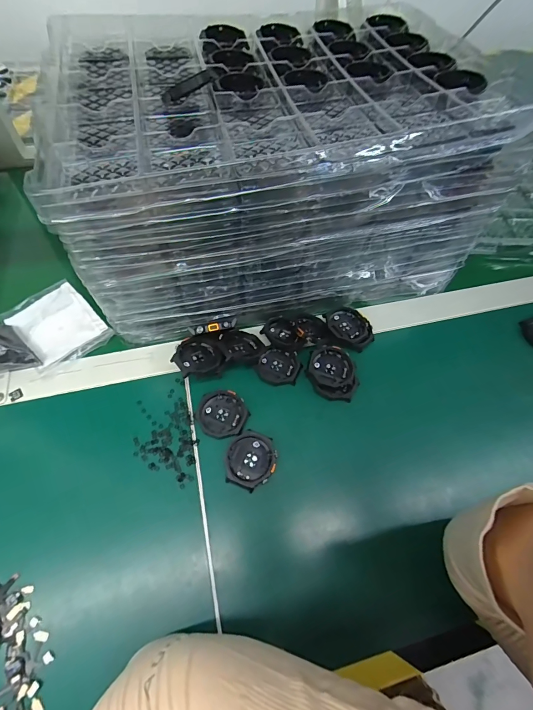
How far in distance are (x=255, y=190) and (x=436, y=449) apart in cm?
54.6

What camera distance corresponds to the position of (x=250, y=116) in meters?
0.325

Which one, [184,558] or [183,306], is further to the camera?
[183,306]

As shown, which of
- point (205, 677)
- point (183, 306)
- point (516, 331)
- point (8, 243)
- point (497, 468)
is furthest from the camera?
point (497, 468)

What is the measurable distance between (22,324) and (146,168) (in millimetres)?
272

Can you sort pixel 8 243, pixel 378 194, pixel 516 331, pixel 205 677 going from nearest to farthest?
pixel 205 677 → pixel 378 194 → pixel 516 331 → pixel 8 243

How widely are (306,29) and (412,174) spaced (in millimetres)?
279

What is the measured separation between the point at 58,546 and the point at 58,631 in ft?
0.197

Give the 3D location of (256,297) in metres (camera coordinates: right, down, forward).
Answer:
(-0.011, -0.069, 0.415)

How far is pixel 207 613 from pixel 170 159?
376 mm

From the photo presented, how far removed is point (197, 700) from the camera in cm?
18.0

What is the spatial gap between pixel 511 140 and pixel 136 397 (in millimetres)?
441

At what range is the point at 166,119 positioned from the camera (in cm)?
32.3

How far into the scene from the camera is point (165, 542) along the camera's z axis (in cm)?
32.7

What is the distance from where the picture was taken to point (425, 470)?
0.662 m

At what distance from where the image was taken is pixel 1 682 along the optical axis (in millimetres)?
275

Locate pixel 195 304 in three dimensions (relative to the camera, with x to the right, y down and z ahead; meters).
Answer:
(-0.080, -0.058, 0.393)

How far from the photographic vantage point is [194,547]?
0.322 meters

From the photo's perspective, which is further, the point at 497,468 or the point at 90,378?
the point at 497,468

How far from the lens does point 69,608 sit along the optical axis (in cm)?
30.0

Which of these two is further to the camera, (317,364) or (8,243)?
(8,243)

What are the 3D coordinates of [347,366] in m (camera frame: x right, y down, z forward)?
(0.092, 0.012, 0.398)

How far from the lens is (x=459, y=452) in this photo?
608mm
